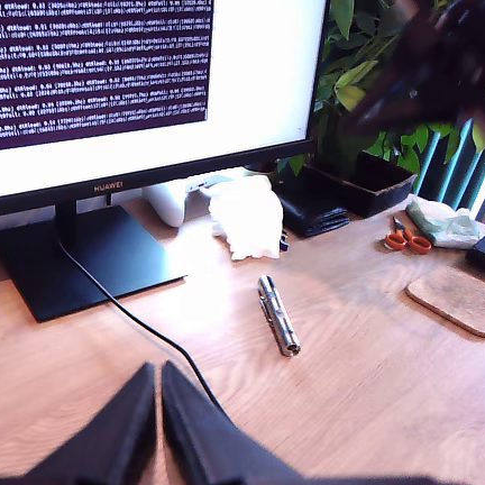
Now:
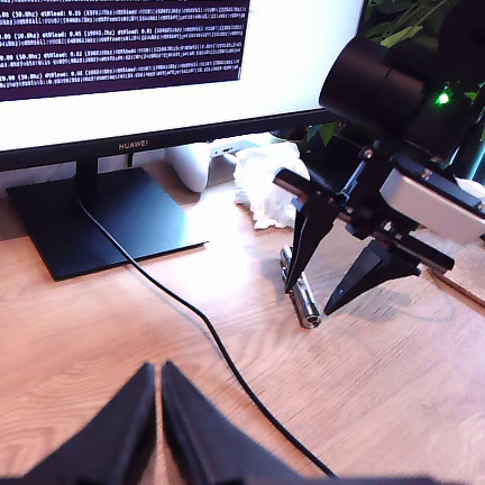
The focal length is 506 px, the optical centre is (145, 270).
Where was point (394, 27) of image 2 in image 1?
[353, 61]
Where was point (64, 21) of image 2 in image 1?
[34, 76]
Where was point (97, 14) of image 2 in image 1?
[66, 67]
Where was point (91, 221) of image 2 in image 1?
[71, 261]
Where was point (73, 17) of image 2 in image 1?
[43, 71]
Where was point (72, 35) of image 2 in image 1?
[43, 87]
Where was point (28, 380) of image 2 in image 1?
[13, 425]
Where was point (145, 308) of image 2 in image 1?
[128, 345]
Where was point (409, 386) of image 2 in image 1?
[389, 409]
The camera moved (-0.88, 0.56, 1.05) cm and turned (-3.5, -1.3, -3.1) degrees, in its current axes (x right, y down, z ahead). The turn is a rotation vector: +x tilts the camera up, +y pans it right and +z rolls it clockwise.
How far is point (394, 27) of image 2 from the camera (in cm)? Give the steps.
In image 1: (353, 61)
Lens distortion: small
Corrected for the turn = (353, 61) rotated by (3.5, 1.3, 3.1) degrees = (385, 34)
Disparity in x = 385 - 394 = -9 px, too small to triangulate
Estimated depth ~ 63.6 cm
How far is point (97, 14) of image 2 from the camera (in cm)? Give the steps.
In image 1: (66, 67)
Lens distortion: small
Corrected for the turn = (66, 67) rotated by (3.5, 1.3, 3.1) degrees = (88, 27)
Disparity in y = 27 - 14 = 13 px
Pixels from centre = 27 - 270 = -243 px
Depth = (focal length * move down - pixels from centre * move ahead) / disparity = (506 * 0.56 - (-243) * 1.05) / 13 = (283.36 - (-255.15)) / 13 = 538.51 / 13 = 41.4 cm
